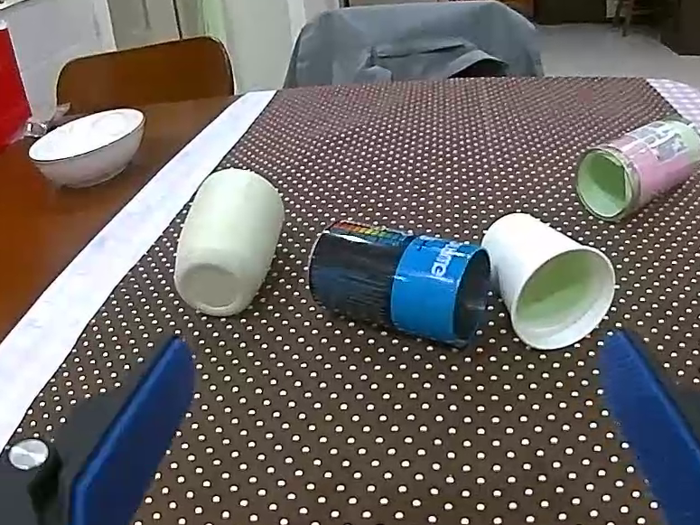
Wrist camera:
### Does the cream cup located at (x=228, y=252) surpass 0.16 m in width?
no

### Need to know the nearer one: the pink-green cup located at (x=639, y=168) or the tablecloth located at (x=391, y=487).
the tablecloth

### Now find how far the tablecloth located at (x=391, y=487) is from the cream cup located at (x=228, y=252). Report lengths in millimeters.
195 mm

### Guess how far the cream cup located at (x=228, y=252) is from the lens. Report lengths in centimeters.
37.2 cm

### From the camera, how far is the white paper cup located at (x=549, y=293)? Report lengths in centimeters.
34.6 cm

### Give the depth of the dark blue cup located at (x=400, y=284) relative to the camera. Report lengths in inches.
13.1 in

